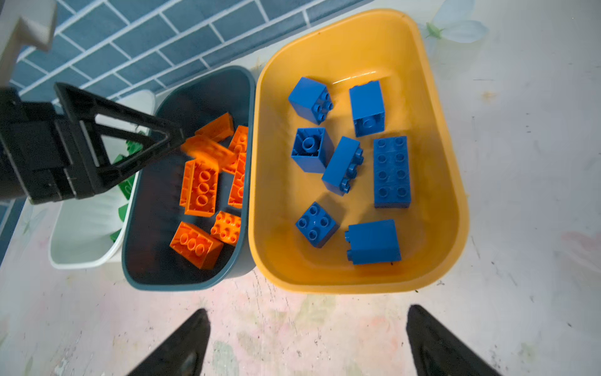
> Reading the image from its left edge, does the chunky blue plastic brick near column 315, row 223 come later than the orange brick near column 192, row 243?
Yes.
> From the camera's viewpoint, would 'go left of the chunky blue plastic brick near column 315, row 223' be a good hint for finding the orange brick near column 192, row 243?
Yes.
